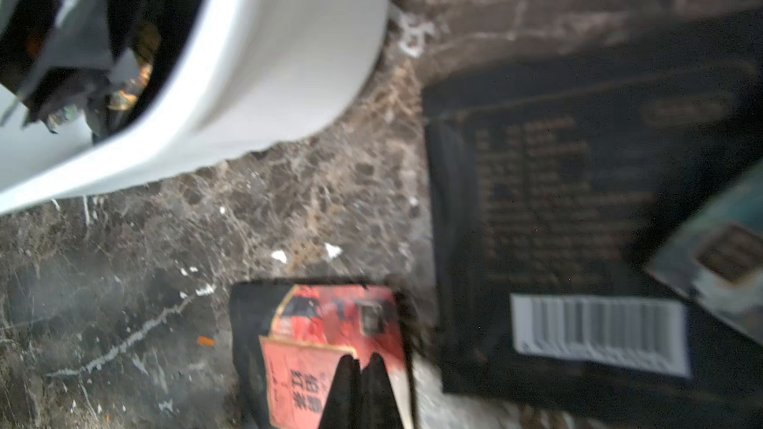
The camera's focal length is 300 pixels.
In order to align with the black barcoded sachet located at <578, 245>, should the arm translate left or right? right
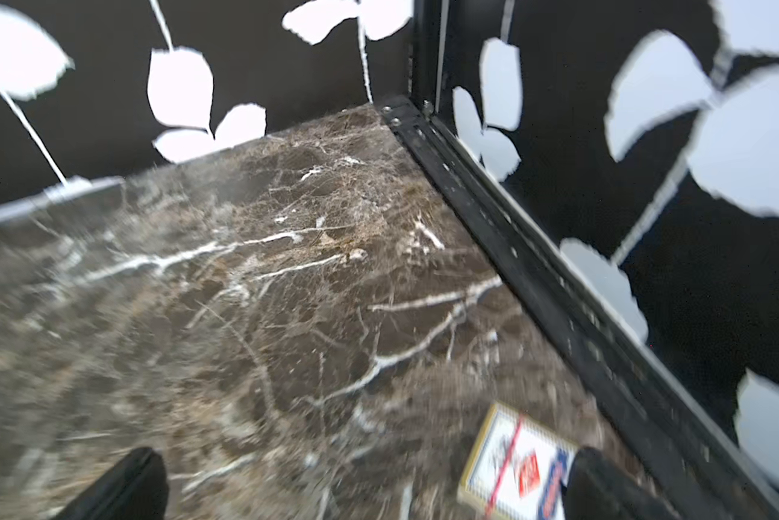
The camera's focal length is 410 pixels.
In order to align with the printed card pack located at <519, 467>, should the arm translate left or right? right
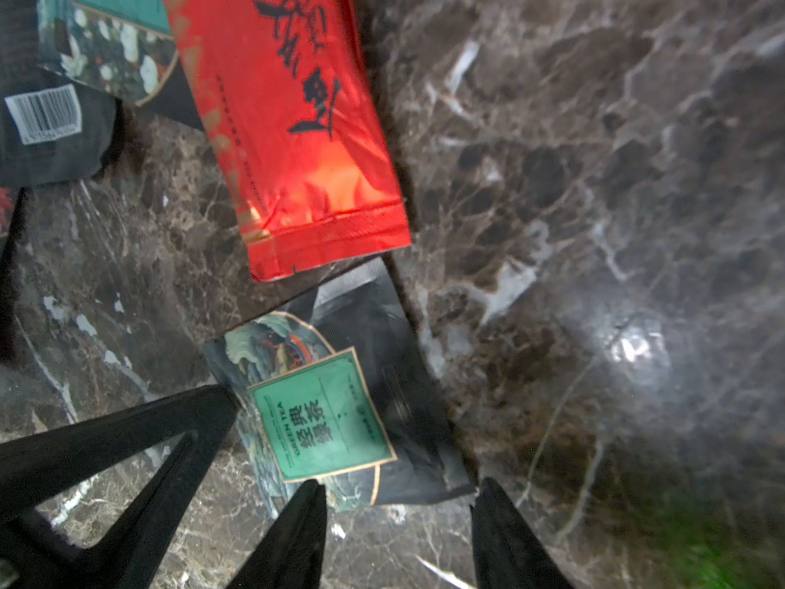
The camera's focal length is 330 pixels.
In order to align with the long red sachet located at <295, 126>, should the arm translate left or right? left
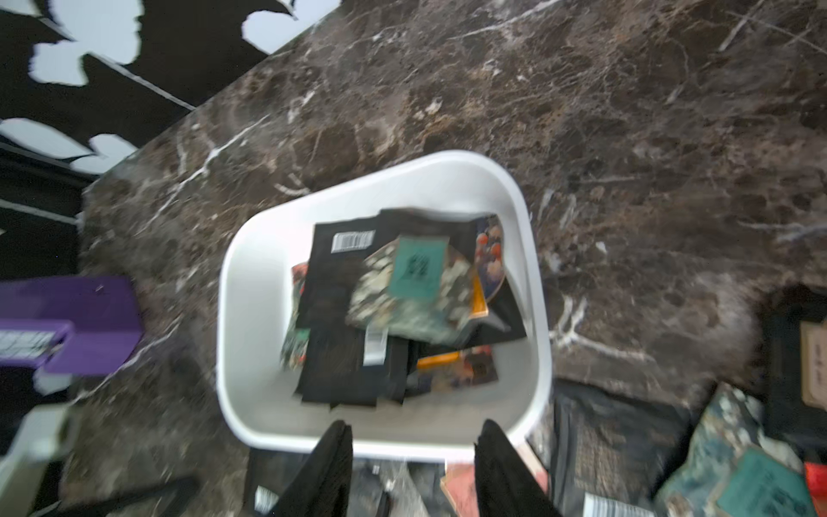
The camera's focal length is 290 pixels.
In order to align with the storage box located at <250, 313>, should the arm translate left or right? left
